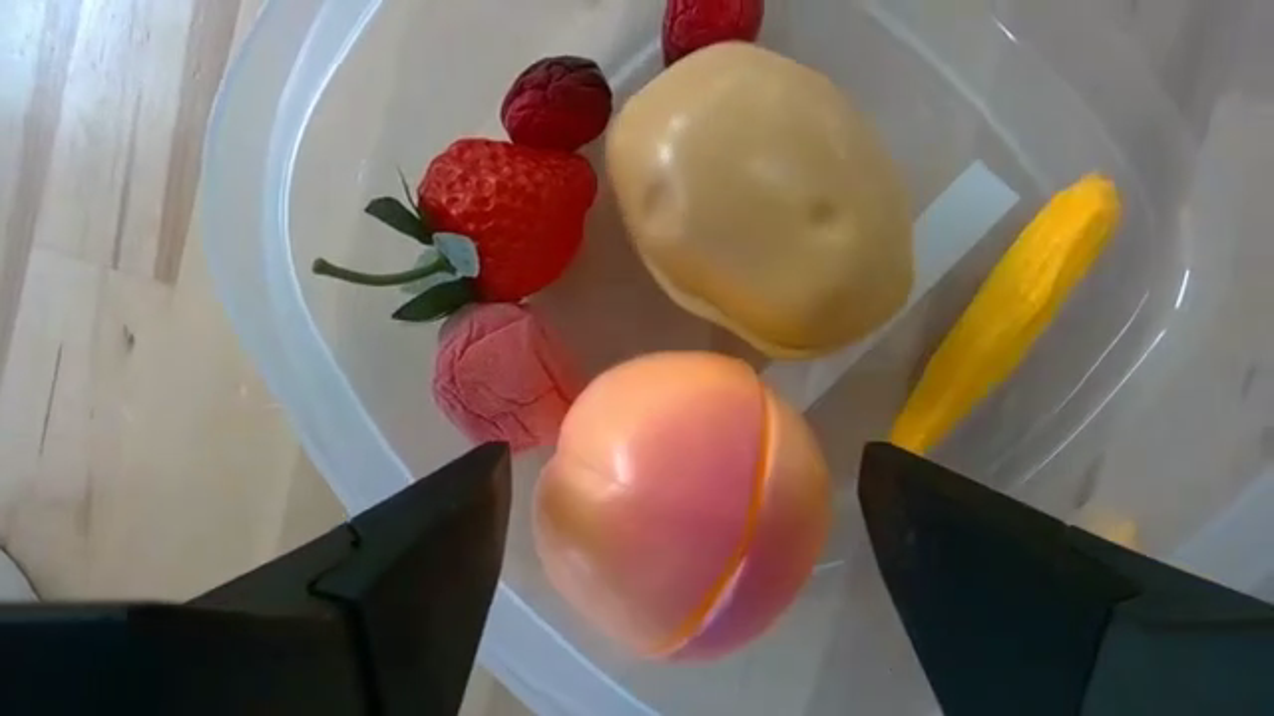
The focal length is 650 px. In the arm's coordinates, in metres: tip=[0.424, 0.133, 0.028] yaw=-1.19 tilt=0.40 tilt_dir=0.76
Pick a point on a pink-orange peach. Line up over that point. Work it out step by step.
Pink-orange peach: pixel (683, 494)
Going straight down, the gripper lands at: (701, 477)
Error right in the picture: about -0.002 m
Error up in the picture: about 0.000 m
Picture right, in the arm's axes = (cos(yaw), sin(yaw)) = (cos(-1.19), sin(-1.19)) = (0.372, -0.928)
Picture up, in the arm's axes = (-sin(yaw), cos(yaw)) = (0.928, 0.372)
Move = error right * picture right + error up * picture up = -0.002 * (0.372, -0.928) + 0.000 * (0.928, 0.372) = (-0.001, 0.002) m
Target = tip + move = (0.424, 0.133) + (-0.001, 0.002) = (0.423, 0.135) m
Length of the move = sqrt((-0.001)^2 + 0.002^2) = 0.002 m
Already lined up (within 0.02 m)? 0.002 < 0.02, so yes
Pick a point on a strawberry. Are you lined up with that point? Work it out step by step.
Strawberry: pixel (723, 28)
Going straight down, the gripper lands at: (701, 477)
Error right in the picture: about 0.004 m
Error up in the picture: about 0.082 m
Picture right, in the arm's axes = (cos(yaw), sin(yaw)) = (cos(-1.19), sin(-1.19)) = (0.372, -0.928)
Picture up, in the arm's axes = (-sin(yaw), cos(yaw)) = (0.928, 0.372)
Move = error right * picture right + error up * picture up = 0.004 * (0.372, -0.928) + 0.082 * (0.928, 0.372) = (0.078, 0.027) m
Target = tip + move = (0.424, 0.133) + (0.078, 0.027) = (0.502, 0.160) m
Length of the move = sqrt(0.078^2 + 0.027^2) = 0.083 m
Lined up (within 0.02 m)? 0.083 >= 0.02, so no
